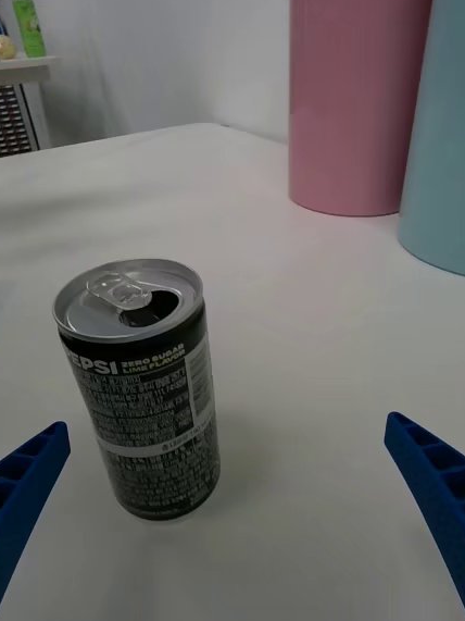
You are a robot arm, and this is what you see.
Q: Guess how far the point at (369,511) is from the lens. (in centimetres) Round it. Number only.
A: 19
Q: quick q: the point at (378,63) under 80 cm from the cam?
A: yes
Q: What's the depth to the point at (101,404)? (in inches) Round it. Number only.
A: 6
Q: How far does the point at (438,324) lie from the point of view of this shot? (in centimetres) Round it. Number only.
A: 30
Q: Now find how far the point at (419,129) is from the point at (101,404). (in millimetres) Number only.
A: 327
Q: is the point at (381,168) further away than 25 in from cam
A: no
